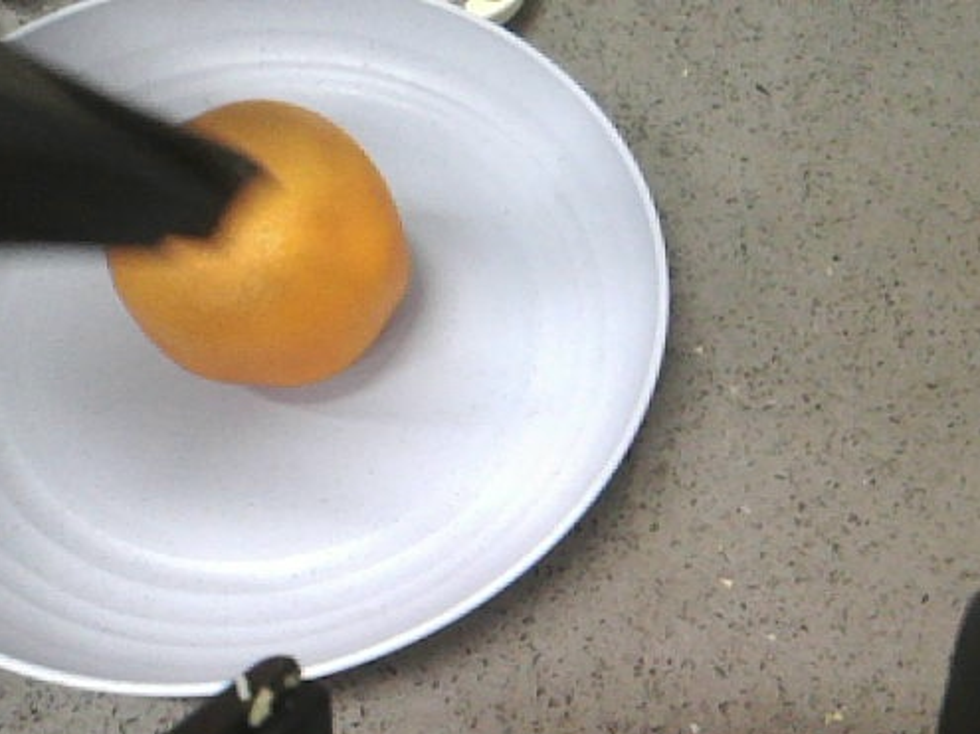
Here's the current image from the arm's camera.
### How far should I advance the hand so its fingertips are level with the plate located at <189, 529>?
135 millimeters

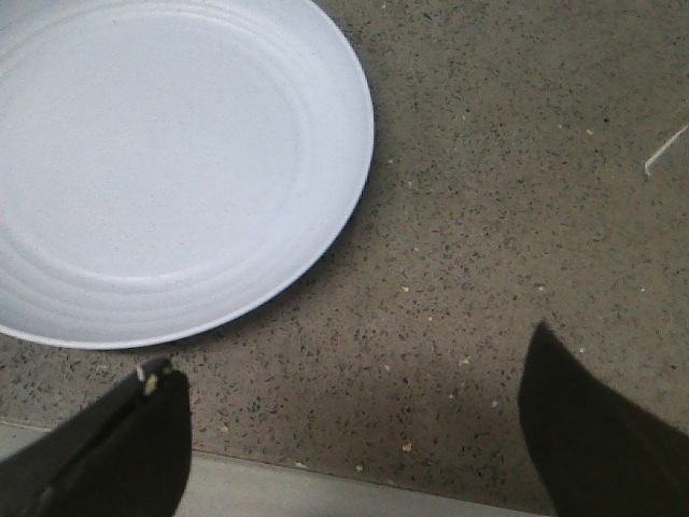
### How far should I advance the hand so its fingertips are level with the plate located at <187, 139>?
185 millimeters

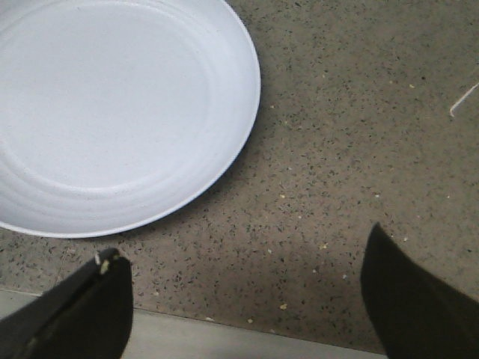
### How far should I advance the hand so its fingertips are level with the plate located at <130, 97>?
181 millimeters

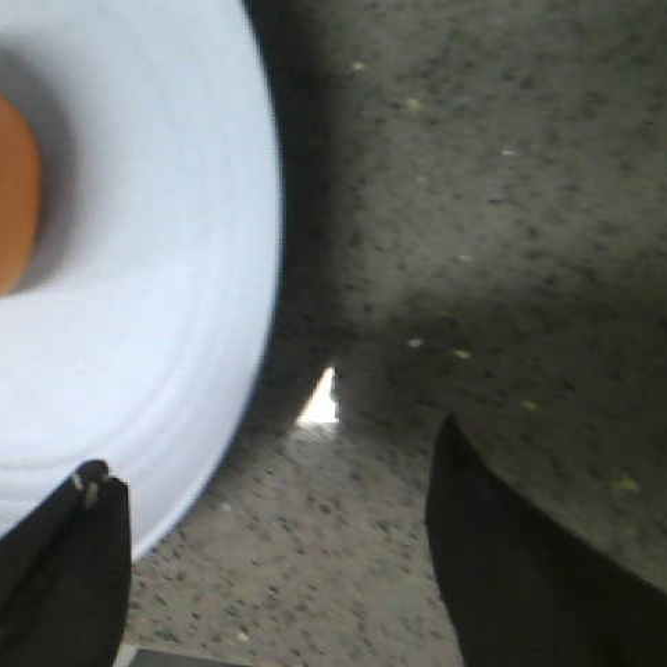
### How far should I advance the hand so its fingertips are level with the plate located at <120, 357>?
86 millimeters

